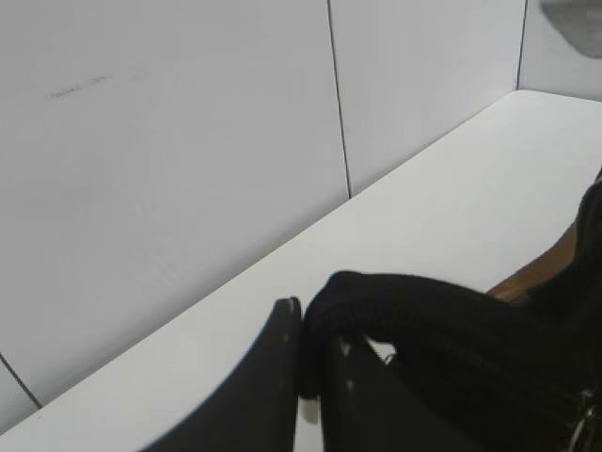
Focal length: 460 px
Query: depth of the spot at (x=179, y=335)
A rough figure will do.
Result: Approx. 42 cm.
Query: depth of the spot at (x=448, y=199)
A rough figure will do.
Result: Approx. 53 cm.
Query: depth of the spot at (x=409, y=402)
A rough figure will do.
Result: Approx. 7 cm.
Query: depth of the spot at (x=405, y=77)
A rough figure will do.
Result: Approx. 57 cm.
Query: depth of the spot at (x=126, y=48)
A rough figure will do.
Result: Approx. 34 cm.
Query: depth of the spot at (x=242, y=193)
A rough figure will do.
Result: Approx. 46 cm.
